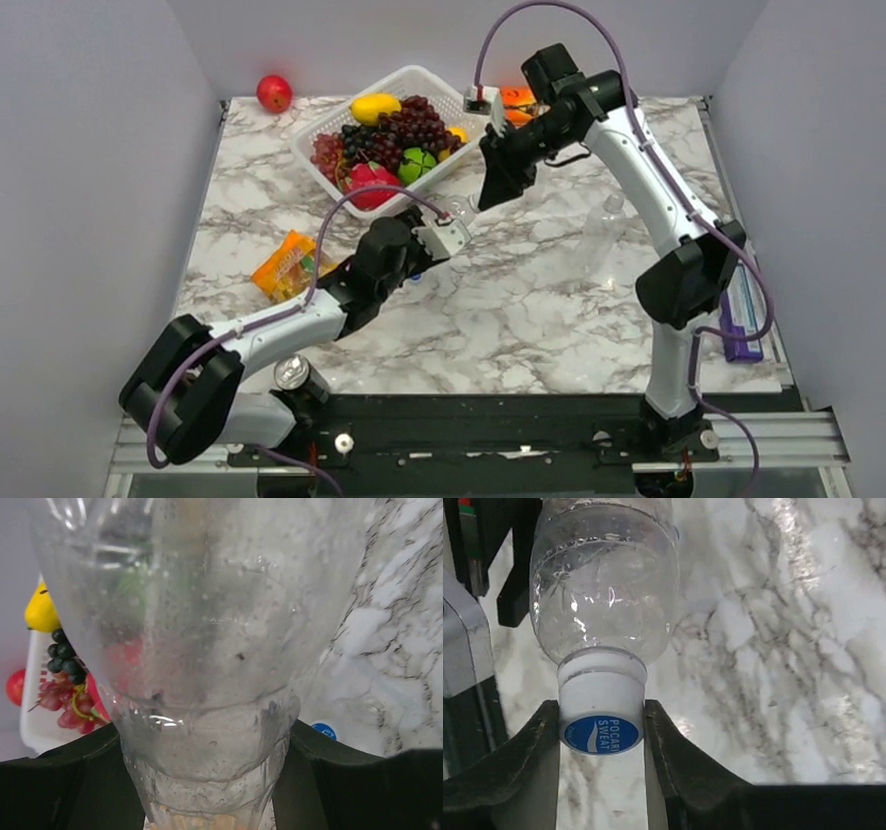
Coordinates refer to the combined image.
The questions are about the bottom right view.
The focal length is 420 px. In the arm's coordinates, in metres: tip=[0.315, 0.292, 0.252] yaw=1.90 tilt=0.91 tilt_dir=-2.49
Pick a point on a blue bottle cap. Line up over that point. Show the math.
Blue bottle cap: pixel (603, 734)
Spot straight below the gripper: (604, 710)
Error right in the picture ≈ 0.017 m
Error up in the picture ≈ 0.000 m
Picture right, in the arm's axes = (cos(yaw), sin(yaw)) = (cos(1.90), sin(1.90)) = (-0.323, 0.946)
Picture up, in the arm's axes = (-sin(yaw), cos(yaw)) = (-0.946, -0.323)
Move = error right × picture right + error up × picture up = 0.017 × (-0.323, 0.946) + 0.000 × (-0.946, -0.323) = (-0.005, 0.016) m
New position = tip + move = (0.315, 0.292) + (-0.005, 0.016) = (0.310, 0.308) m
Distance to move = √((-0.005)² + 0.016²) = 0.017 m
Lined up before moving (within 0.02 m)? 0.017 < 0.02, so yes
